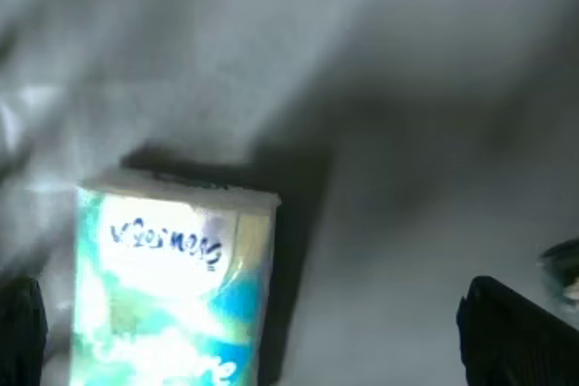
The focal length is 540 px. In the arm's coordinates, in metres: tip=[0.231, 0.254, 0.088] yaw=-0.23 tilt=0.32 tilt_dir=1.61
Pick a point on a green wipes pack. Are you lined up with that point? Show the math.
Green wipes pack: at (173, 235)
Where the gripper would land: (259, 221)
Error right in the picture ≈ -0.022 m
Error up in the picture ≈ -0.003 m
Picture right, in the arm's axes = (cos(yaw), sin(yaw)) = (cos(-0.23), sin(-0.23)) = (0.974, -0.228)
Picture up, in the arm's axes = (-sin(yaw), cos(yaw)) = (0.228, 0.974)
Move = error right · picture right + error up · picture up = -0.022 · (0.974, -0.228) + (-0.003) · (0.228, 0.974) = (-0.022, 0.002) m
Goal = tip + move = (0.231, 0.254) + (-0.022, 0.002) = (0.209, 0.256) m
Length of the move = √((-0.022)² + 0.002²) = 0.022 m
Lined up (within 0.02 m)? 0.022 ≥ 0.02, so no
